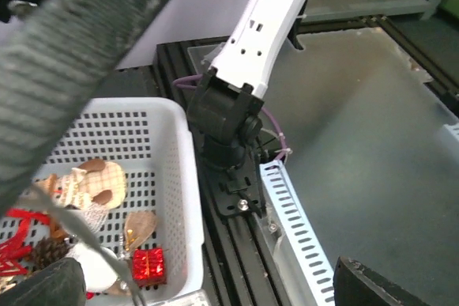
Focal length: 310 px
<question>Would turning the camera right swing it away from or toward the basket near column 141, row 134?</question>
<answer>away from</answer>
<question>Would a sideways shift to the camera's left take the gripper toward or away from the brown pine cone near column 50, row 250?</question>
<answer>toward</answer>
